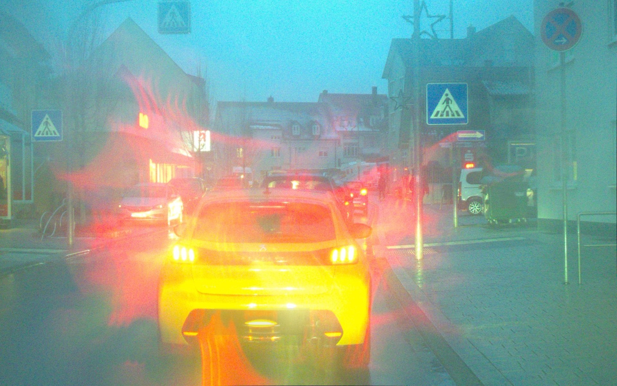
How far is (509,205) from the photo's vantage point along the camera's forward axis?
101 ft

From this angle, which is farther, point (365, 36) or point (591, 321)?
point (365, 36)

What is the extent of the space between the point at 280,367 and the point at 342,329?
0.54 metres

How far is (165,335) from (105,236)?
2137 cm

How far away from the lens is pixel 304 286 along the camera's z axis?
26.9 feet

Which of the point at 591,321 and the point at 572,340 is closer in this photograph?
the point at 572,340

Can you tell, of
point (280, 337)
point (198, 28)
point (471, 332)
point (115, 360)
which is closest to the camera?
point (280, 337)

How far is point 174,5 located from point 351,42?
300 inches

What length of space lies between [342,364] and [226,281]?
41.7 inches

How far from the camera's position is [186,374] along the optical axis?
812 centimetres

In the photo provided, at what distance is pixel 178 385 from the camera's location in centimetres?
812

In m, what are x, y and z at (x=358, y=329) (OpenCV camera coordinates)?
(0.39, 1.05, 8.26)

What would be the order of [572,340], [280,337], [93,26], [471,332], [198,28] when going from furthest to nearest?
1. [93,26]
2. [198,28]
3. [471,332]
4. [572,340]
5. [280,337]

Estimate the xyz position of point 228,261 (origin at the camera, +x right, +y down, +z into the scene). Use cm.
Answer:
(-58, 54, 822)

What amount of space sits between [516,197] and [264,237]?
23356 millimetres

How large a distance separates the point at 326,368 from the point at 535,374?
1626 millimetres

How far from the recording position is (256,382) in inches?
317

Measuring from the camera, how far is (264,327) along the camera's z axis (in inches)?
321

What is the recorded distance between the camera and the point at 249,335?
8.11 meters

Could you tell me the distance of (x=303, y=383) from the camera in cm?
806

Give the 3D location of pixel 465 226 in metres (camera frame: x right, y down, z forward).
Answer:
(4.63, 1.07, 32.11)

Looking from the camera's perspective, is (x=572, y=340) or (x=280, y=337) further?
(x=572, y=340)

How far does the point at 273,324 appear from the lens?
8.12 m
